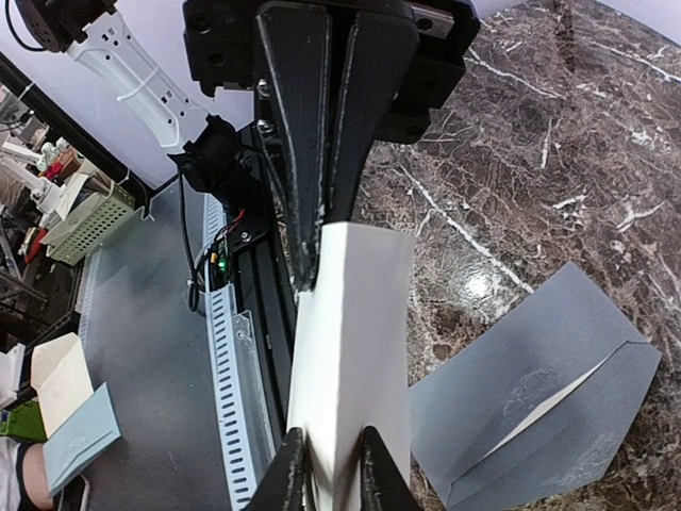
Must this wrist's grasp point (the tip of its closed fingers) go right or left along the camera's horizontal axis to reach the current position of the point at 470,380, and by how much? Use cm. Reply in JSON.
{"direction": "right", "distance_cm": 11.9}

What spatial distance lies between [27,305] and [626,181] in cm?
380.7

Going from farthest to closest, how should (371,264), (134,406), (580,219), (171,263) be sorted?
(171,263) > (134,406) > (580,219) > (371,264)

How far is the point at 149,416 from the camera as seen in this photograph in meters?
0.42

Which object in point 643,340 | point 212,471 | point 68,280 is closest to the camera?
point 643,340

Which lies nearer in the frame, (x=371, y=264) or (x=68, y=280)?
(x=371, y=264)

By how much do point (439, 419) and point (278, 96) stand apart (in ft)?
0.92

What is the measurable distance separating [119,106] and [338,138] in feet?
2.20

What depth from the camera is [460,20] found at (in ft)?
0.34

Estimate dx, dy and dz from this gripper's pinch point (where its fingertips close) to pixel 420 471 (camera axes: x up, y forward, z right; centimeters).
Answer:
(-12.8, 16.9, 7.5)

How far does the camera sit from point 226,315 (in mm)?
445

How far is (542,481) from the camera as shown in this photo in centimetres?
19.9

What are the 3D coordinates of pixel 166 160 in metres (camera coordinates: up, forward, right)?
(0.199, 0.690, -0.341)

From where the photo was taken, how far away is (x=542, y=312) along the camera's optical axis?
0.921 ft

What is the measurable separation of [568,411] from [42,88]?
2.851 feet

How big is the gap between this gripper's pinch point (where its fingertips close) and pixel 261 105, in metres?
0.11

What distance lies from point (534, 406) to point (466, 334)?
90 mm

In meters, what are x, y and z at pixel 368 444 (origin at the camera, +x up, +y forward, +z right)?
(-0.045, 0.078, 0.009)

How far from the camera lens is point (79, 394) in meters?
0.50

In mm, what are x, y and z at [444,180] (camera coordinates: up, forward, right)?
(88, 404, 132)

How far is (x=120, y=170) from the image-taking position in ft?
2.14

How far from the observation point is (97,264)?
0.70 metres

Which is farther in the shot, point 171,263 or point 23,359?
point 23,359

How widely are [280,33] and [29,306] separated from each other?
3681 millimetres

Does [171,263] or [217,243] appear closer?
[217,243]

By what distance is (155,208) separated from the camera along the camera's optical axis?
2.250 feet

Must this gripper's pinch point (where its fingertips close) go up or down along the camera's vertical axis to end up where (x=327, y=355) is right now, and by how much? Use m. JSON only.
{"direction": "up", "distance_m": 0.029}
